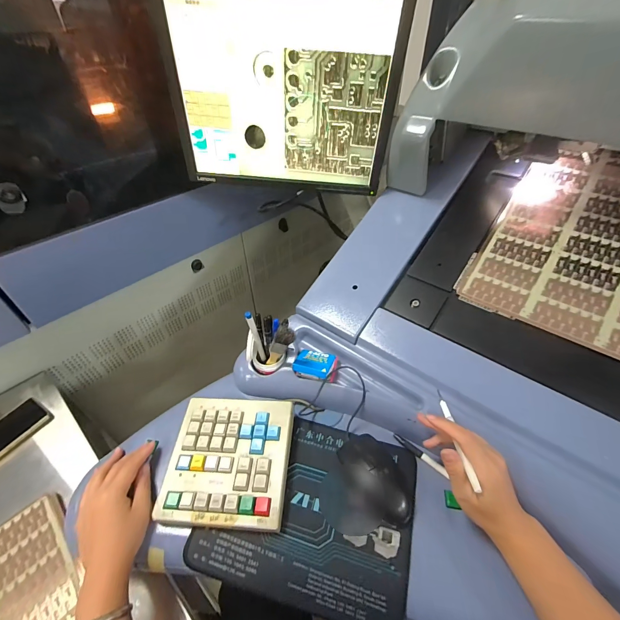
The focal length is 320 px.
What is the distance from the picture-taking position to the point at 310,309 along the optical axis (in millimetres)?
551

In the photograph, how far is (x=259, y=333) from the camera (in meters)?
0.498

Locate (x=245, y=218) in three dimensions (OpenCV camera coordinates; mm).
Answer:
(-174, -249, 859)

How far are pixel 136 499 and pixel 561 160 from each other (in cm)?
85.0

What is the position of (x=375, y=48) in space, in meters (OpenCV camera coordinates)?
(0.097, -0.390, 0.474)

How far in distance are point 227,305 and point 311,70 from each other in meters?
0.732

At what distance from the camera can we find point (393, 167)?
0.576 meters

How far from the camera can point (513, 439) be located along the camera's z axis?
396mm

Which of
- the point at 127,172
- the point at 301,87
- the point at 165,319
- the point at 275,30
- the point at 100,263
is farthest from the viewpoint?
the point at 127,172

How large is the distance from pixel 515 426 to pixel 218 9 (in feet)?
2.296

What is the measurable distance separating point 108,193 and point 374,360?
1021 mm

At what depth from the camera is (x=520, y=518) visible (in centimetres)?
33.8

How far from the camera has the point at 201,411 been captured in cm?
46.9

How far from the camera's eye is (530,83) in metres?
0.981

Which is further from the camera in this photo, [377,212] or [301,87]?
[377,212]

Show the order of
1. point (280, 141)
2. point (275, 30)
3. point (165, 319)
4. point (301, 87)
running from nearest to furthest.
point (275, 30) → point (301, 87) → point (280, 141) → point (165, 319)

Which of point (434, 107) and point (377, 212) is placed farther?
point (377, 212)

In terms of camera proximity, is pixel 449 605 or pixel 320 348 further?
pixel 320 348

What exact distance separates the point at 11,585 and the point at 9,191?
569 millimetres

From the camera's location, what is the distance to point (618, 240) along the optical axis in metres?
0.471

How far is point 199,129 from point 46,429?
632 mm

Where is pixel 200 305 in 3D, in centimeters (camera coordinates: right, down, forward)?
(-33.9, -1.3, 98.1)

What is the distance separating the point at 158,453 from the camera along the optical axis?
0.467 meters
